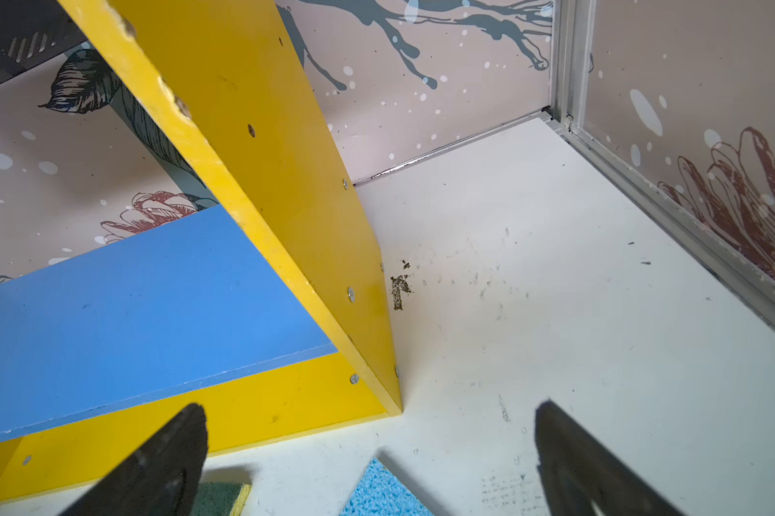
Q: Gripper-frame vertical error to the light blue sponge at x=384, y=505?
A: 20.9 centimeters down.
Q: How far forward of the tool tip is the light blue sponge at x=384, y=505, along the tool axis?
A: Around 8.1 centimeters.
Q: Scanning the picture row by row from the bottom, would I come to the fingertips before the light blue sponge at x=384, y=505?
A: No.
